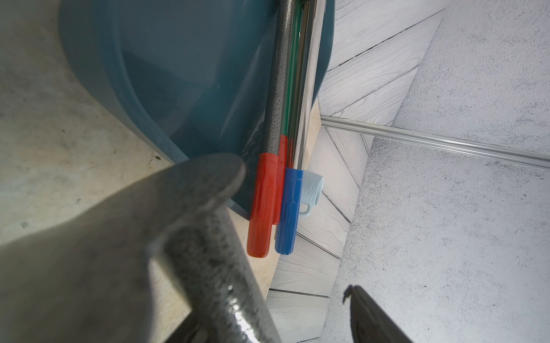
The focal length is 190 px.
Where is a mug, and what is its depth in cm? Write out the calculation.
Position in the image: (312, 181)
Edges: (309, 214), (313, 173)
Apparent size = sqrt((313 - 309)^2 + (214 - 173)^2) = 41 px
True size: about 11.2 cm
Depth = focal length * true size / apparent size = 190 * 11.2 / 41 = 51.9 cm
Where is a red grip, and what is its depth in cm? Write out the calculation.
Position in the image: (260, 224)
Edges: (252, 203), (274, 206)
Apparent size = sqrt((274 - 252)^2 + (206 - 203)^2) = 22 px
True size: about 2.3 cm
Depth = focal length * true size / apparent size = 190 * 2.3 / 22 = 19.9 cm
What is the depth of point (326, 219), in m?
0.696
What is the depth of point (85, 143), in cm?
12.9
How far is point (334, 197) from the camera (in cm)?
70.6
